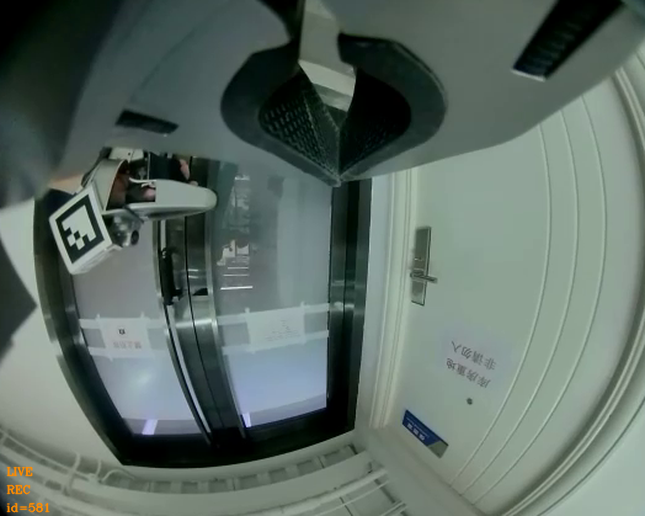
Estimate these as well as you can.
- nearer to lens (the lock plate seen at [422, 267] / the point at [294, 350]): The lock plate seen at [422, 267]
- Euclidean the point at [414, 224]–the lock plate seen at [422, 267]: 19.9cm
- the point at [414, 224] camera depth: 76.6cm
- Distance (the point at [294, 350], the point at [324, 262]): 56.7cm
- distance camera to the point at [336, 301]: 113.3cm
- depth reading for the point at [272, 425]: 102.3cm
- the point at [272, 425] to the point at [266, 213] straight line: 141.8cm
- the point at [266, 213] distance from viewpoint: 96.3cm
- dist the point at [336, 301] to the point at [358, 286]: 17.8cm
